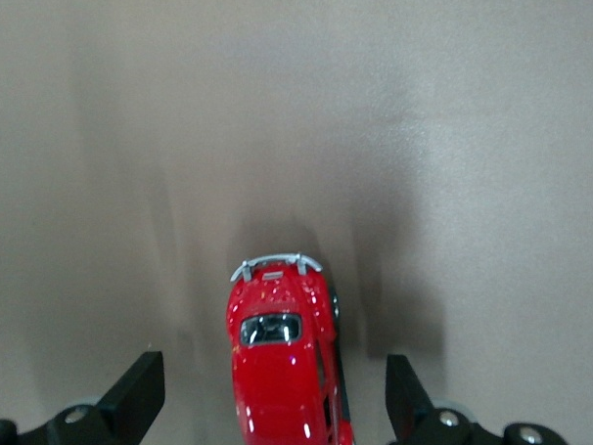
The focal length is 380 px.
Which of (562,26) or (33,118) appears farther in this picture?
(33,118)

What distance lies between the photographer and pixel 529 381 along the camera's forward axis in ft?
0.524

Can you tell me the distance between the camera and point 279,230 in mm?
171

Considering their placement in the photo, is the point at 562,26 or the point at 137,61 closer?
the point at 562,26

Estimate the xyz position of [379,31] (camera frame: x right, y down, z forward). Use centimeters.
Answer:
(3.4, -7.8, 15.4)

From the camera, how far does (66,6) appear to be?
0.576ft

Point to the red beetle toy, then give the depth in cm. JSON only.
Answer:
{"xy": [283, 367], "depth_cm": 13.6}

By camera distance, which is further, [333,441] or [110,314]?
[110,314]

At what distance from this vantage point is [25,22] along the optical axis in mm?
180

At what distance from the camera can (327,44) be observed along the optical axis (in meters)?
0.158

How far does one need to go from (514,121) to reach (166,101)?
149 mm

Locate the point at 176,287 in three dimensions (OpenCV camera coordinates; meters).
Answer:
(-0.057, 0.031, 0.182)

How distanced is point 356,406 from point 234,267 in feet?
0.282

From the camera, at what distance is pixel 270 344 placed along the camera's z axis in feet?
0.453

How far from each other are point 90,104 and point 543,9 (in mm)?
197

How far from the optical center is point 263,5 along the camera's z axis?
161 mm

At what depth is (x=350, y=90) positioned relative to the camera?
6.25 inches

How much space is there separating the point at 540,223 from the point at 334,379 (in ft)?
0.347
